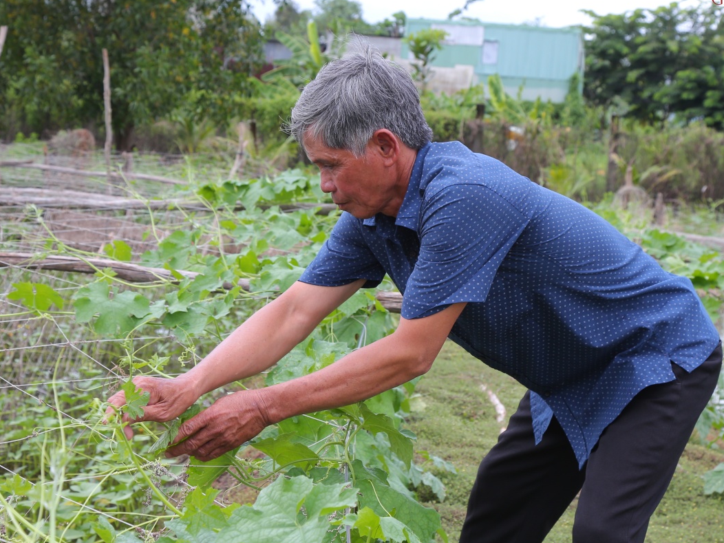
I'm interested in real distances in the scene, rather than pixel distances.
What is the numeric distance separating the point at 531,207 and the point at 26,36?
1015 centimetres

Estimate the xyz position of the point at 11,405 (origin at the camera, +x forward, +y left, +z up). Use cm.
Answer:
(398, 170, -65)

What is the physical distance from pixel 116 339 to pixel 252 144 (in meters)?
9.52

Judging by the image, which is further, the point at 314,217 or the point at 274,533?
the point at 314,217

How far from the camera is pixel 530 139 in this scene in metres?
13.3

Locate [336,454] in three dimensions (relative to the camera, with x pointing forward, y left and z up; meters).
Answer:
(2.12, 0.06, -0.47)

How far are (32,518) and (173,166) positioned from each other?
6.90 meters

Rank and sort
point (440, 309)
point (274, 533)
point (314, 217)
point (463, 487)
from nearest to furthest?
point (274, 533) → point (440, 309) → point (463, 487) → point (314, 217)

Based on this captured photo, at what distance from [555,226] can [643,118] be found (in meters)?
22.6

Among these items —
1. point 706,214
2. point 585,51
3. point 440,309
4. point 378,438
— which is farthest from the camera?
point 585,51

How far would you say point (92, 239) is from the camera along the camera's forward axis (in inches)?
193

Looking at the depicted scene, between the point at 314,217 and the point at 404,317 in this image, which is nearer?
the point at 404,317

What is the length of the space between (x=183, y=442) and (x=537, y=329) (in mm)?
836

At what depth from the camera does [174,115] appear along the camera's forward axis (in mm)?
11707

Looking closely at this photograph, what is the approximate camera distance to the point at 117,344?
3841 millimetres

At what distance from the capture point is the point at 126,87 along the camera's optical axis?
33.2 ft

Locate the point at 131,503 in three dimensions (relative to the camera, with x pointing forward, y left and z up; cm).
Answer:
(327, 91, -92)

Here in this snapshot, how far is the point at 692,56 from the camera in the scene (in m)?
21.5

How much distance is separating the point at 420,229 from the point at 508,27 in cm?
2490

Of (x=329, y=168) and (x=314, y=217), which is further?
(x=314, y=217)

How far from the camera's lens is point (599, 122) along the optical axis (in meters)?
17.7

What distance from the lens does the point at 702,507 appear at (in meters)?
3.75

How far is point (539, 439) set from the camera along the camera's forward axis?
2108 millimetres
